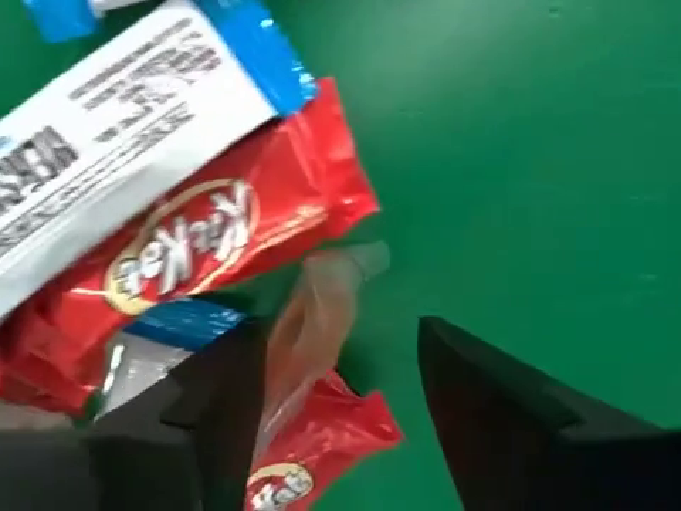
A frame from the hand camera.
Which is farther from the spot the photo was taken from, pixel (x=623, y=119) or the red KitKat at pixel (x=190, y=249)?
pixel (x=623, y=119)

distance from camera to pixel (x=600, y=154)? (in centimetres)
~12.4 centimetres

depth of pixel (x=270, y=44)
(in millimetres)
~94 millimetres

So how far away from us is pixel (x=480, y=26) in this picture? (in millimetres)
~107 millimetres

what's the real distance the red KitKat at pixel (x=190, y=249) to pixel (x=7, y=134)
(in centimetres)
~4.0 centimetres

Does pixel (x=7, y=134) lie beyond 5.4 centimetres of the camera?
yes

